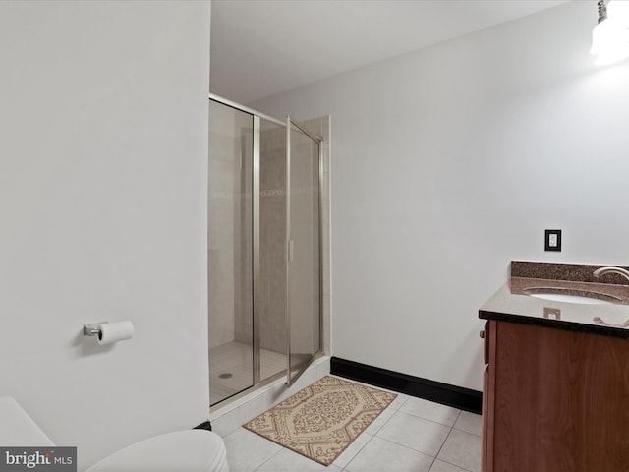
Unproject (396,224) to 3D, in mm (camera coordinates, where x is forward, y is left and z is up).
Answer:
(2514, -583, 80)

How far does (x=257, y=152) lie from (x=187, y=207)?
91 centimetres

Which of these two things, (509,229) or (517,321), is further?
(509,229)

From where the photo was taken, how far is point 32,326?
1.11m

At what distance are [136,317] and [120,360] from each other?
0.53 feet

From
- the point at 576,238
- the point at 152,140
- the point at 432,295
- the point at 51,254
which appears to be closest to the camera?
the point at 51,254

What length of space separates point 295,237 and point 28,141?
1.61 metres

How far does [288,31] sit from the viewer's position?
7.26 feet

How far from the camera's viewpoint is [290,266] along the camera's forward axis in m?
2.46

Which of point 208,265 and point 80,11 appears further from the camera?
point 208,265

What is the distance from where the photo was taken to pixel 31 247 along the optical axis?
3.66 ft

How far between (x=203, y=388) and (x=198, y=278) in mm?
510

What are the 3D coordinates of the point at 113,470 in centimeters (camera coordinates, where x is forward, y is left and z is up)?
(102, 58, -68)

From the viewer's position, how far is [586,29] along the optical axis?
1.88 m

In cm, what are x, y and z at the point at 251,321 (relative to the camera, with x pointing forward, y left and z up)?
(234, 42, -56)

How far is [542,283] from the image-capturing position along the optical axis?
6.18 feet

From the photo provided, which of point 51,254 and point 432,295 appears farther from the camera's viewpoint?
point 432,295

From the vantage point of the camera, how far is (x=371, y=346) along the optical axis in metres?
2.65

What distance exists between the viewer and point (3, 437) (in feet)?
2.45

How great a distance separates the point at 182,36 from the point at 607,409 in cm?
209

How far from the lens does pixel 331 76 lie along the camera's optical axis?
2.80 meters

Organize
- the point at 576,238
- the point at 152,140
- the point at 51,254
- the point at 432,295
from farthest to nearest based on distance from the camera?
the point at 432,295, the point at 576,238, the point at 152,140, the point at 51,254

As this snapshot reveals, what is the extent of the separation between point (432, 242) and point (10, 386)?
219cm
